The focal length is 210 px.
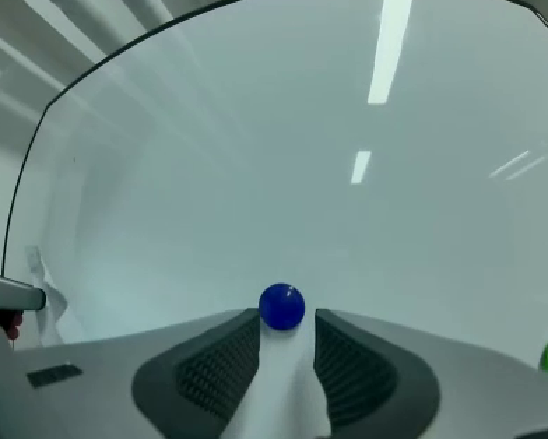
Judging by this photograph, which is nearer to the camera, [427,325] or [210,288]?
[427,325]

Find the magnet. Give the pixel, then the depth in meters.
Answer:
(283, 305), 0.125 meters

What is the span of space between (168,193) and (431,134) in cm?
22.1

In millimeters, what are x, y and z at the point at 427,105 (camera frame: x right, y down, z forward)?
(122, -90, 131)

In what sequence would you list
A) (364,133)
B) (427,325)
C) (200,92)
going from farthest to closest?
(200,92) → (364,133) → (427,325)

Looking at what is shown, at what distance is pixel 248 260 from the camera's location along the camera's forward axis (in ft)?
0.476

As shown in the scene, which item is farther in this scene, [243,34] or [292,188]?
[243,34]

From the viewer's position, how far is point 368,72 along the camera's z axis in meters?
0.150

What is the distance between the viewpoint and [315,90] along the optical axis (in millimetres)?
160

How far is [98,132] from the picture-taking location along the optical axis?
0.243 m

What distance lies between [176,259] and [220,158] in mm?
89

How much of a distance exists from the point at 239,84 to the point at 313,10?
148 millimetres

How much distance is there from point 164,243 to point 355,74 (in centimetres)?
22.0

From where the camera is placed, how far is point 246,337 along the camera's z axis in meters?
0.098

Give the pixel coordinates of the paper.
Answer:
[46, 291]

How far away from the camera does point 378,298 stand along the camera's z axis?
11.8 centimetres

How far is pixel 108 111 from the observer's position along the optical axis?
24.9 cm

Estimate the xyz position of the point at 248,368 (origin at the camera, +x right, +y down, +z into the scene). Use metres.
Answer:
(-0.014, 0.077, 0.098)

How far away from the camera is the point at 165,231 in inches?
6.68
